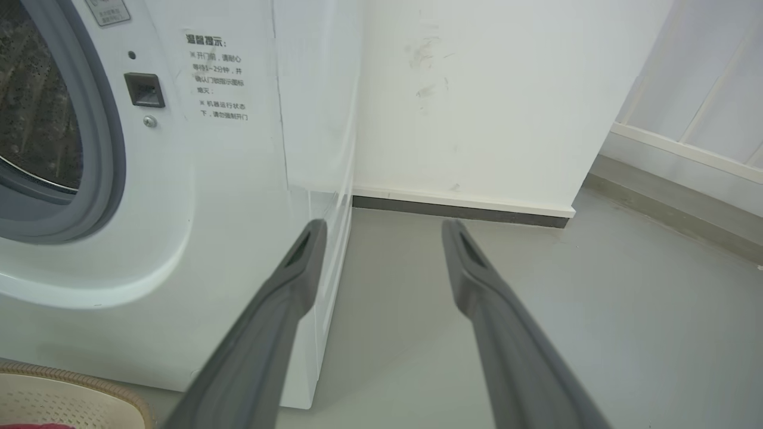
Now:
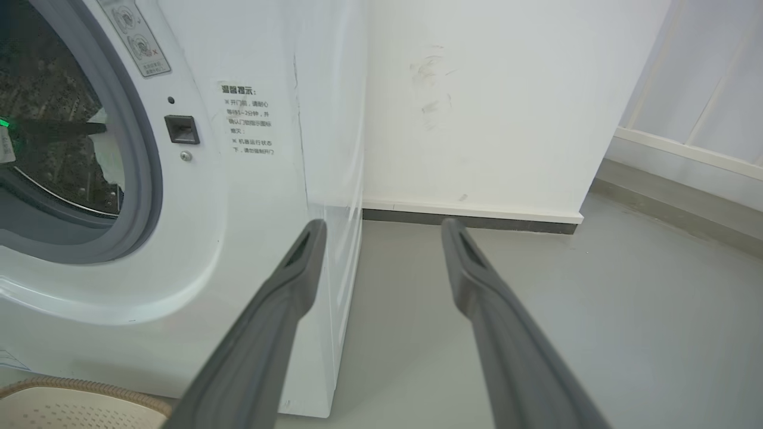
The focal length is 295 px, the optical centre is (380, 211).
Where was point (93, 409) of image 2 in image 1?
[59, 398]
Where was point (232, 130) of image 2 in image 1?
[199, 89]
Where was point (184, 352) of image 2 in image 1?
[155, 340]
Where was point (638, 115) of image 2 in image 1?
[634, 111]
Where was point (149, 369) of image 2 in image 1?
[120, 357]
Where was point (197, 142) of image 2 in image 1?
[161, 105]
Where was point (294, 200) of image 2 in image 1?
[271, 176]
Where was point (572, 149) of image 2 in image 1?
[569, 141]
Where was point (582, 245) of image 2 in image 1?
[573, 240]
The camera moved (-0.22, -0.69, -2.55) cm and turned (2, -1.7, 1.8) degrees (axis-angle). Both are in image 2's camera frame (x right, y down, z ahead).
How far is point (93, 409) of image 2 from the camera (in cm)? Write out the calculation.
Match in image 1: (59, 398)
Lens distortion: too large to triangulate
Depth ≈ 38.6 cm
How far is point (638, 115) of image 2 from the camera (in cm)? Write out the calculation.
Match in image 1: (634, 111)
Lens distortion: too large to triangulate
Depth ≈ 121.2 cm
